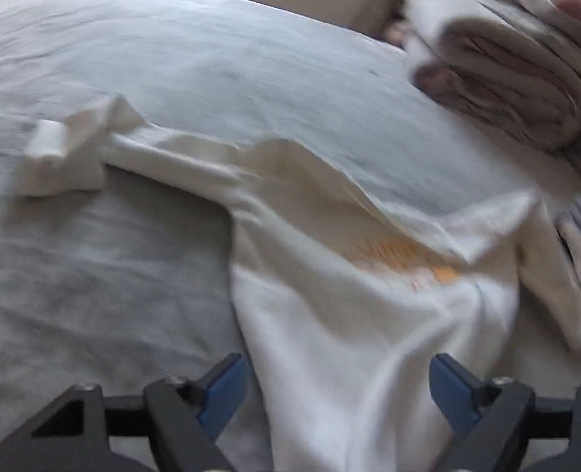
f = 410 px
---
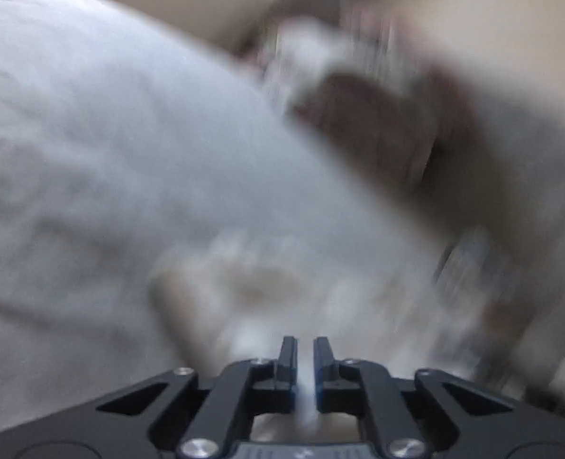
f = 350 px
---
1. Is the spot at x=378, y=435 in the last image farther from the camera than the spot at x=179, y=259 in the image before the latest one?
No.
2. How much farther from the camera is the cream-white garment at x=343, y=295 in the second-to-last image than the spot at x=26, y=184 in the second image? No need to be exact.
14 cm.
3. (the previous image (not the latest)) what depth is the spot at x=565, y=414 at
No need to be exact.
7 cm.
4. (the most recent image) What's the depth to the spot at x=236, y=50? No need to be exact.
195 cm.
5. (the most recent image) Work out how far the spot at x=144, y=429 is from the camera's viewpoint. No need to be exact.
6 cm.
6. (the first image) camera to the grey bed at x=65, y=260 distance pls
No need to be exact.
27 cm.
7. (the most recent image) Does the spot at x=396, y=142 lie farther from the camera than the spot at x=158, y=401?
Yes.
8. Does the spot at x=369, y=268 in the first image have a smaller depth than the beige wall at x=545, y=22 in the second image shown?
Yes.
